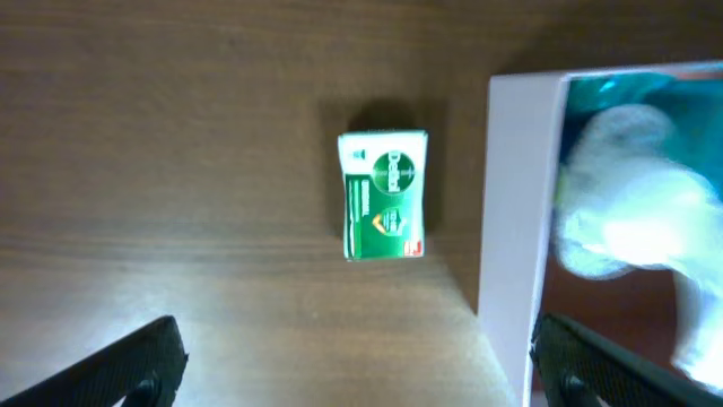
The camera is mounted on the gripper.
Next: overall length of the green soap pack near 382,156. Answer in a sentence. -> The overall length of the green soap pack near 382,156 works out to 85 millimeters.
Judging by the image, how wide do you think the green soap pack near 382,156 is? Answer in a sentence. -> The green soap pack near 382,156 measures 50 millimeters across.
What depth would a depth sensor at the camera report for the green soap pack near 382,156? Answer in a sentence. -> From the lens, the green soap pack near 382,156 is about 231 millimeters away.
